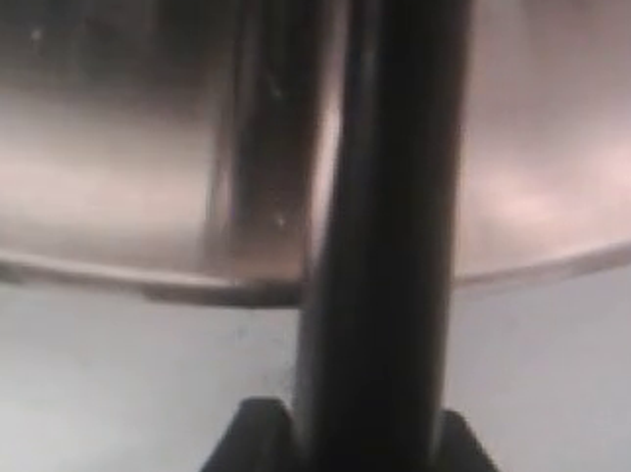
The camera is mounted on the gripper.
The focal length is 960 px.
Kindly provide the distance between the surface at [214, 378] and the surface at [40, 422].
2.3 centimeters
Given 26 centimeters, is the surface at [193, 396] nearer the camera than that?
yes
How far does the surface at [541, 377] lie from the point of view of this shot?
13.4 centimeters
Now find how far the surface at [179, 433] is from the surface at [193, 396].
0.6 centimeters
